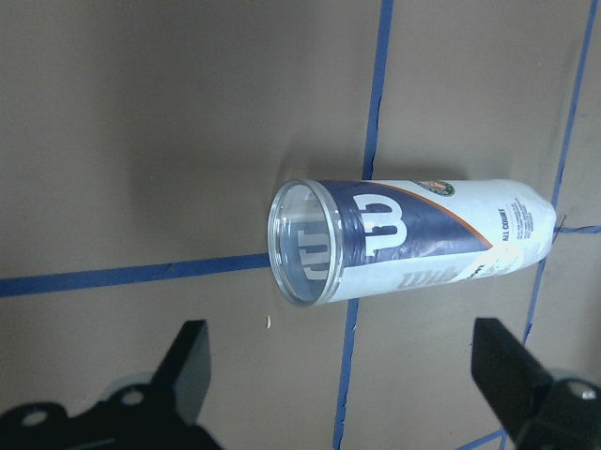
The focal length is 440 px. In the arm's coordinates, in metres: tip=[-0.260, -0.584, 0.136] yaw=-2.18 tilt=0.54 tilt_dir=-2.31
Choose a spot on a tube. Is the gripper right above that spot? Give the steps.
Tube: at (404, 238)
Spot straight below the gripper: (221, 238)
Gap right in the image ≈ 0.084 m
Gap up in the image ≈ 0.004 m
Image right, in the arm's axes = (cos(yaw), sin(yaw)) = (cos(-2.18), sin(-2.18)) = (-0.572, -0.820)
Image up, in the arm's axes = (-sin(yaw), cos(yaw)) = (0.820, -0.572)
Move = gap right × image right + gap up × image up = 0.084 × (-0.572, -0.820) + 0.004 × (0.820, -0.572) = (-0.045, -0.071) m
Target = tip + move = (-0.260, -0.584) + (-0.045, -0.071) = (-0.305, -0.655) m
Length of the move = √((-0.045)² + (-0.071)²) = 0.084 m
Lined up (within 0.02 m)? 0.084 ≥ 0.02, so no
